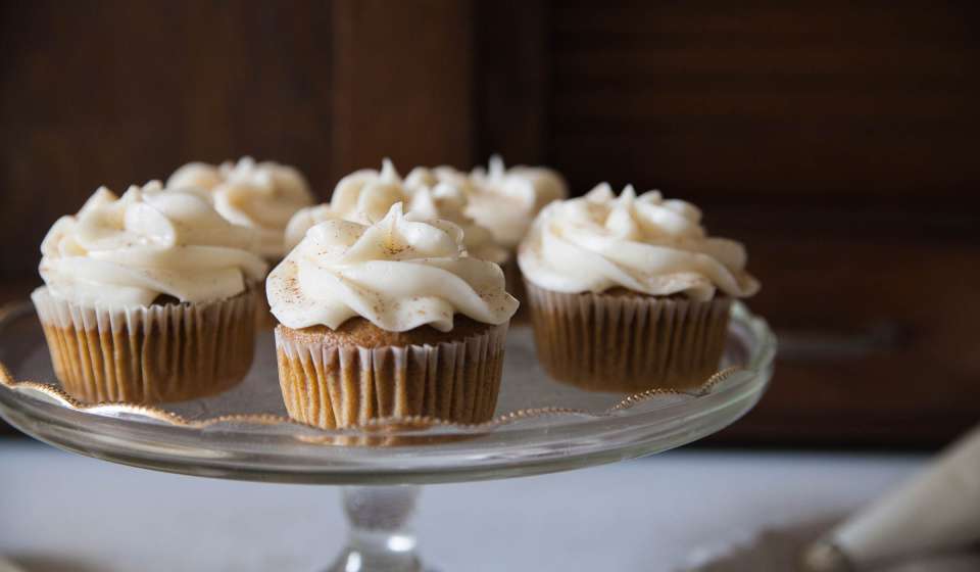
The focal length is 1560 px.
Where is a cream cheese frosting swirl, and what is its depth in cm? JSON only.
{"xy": [387, 277], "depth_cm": 44.4}
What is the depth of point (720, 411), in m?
0.45
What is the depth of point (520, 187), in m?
0.61
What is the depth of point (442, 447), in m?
0.41
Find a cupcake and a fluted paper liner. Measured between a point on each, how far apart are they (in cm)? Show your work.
Cupcake: pixel (389, 323), depth ≈ 43.9 cm
Fluted paper liner: pixel (390, 379), depth ≈ 44.7 cm
Offset in the image plane ≈ 1.6 cm
Depth offset = 44.7 - 43.9 = 0.8 cm
Straight-line distance = √(offset in the image plane² + depth offset²) = √(1.6² + 0.8²) = 1.8 cm
